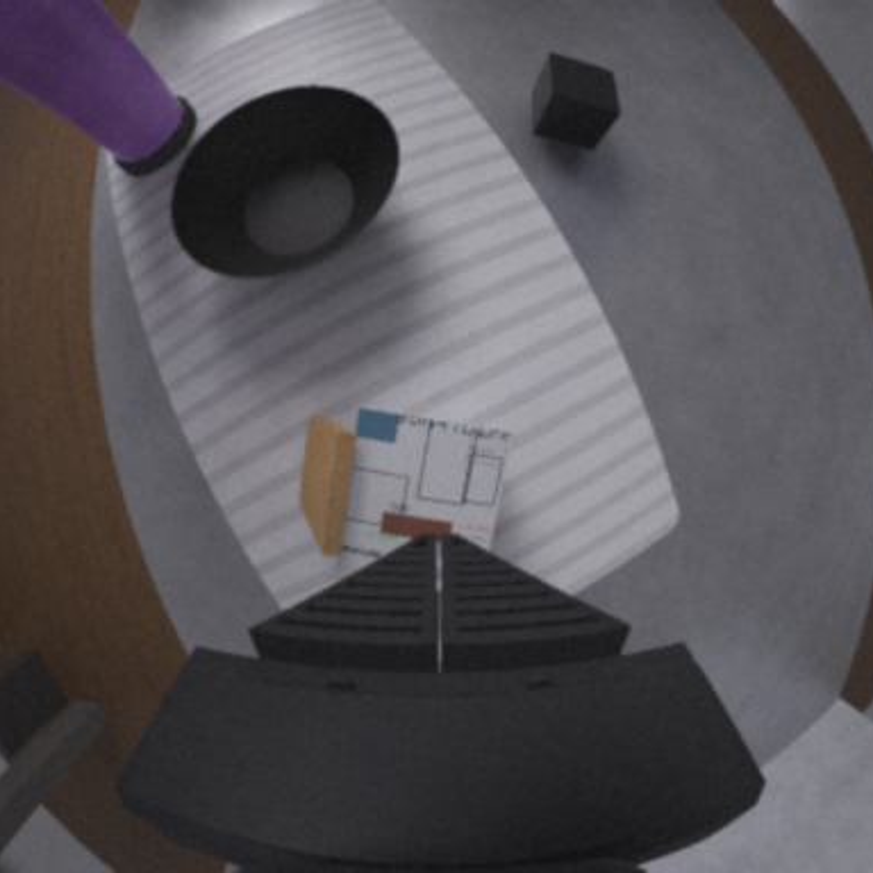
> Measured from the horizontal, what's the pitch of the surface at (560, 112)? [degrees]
90 deg
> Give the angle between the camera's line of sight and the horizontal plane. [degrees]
84 deg
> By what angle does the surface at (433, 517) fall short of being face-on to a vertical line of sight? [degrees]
0 deg
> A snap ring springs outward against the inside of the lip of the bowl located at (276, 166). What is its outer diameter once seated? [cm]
15.4 cm
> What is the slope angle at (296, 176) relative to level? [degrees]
0 deg
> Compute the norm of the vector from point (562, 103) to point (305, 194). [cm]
20.9 cm
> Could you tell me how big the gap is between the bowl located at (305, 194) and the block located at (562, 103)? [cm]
12.6 cm
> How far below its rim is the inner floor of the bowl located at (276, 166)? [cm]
5.3 cm
